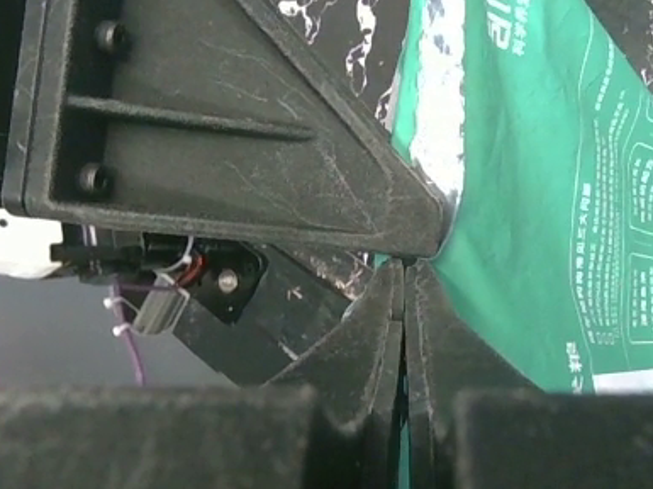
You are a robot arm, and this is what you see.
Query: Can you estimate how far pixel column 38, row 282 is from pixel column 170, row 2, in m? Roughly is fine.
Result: 0.66 m.
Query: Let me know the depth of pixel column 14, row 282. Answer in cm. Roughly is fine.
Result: 76 cm.
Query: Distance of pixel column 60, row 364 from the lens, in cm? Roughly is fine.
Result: 72 cm.
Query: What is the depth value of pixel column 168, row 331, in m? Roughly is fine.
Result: 0.65 m.
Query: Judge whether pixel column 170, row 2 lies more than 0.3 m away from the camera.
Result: No.
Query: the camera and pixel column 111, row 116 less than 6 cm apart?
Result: No.
